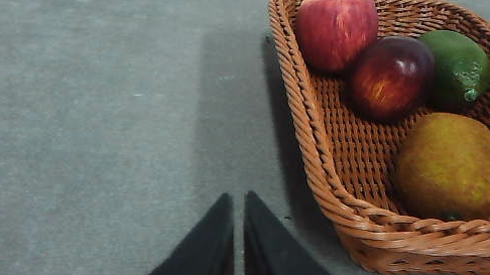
| the dark red-purple fruit at x=389, y=76 width estimate | 6.8cm |
| the dark red-purple fruit at x=389, y=76 camera depth | 32.4cm |
| closer one (the green fruit at x=457, y=67, the yellowish fruit at x=451, y=166) | the yellowish fruit |
| the red apple at x=336, y=26 depth value | 36.7cm |
